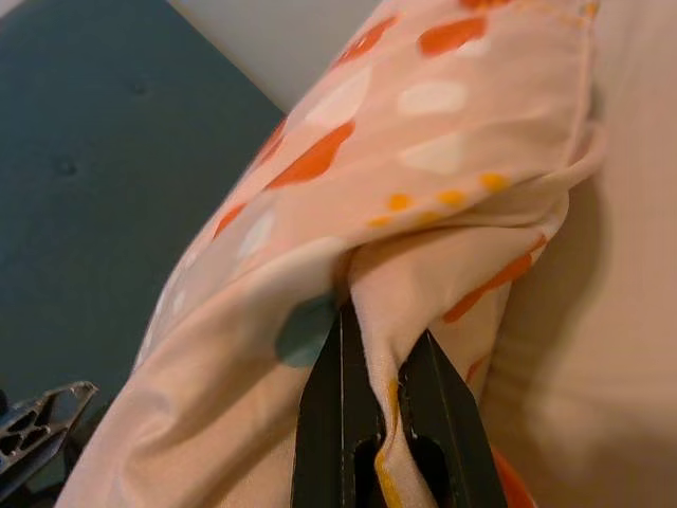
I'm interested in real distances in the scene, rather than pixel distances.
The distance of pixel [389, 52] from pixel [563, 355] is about 156 millimetres.
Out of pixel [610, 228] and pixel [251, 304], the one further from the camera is pixel [610, 228].
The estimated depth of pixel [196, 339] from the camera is 90 millimetres.
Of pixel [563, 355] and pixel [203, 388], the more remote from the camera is pixel [563, 355].
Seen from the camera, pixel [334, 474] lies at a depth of 63 millimetres.
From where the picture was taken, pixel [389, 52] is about 167 millimetres away.
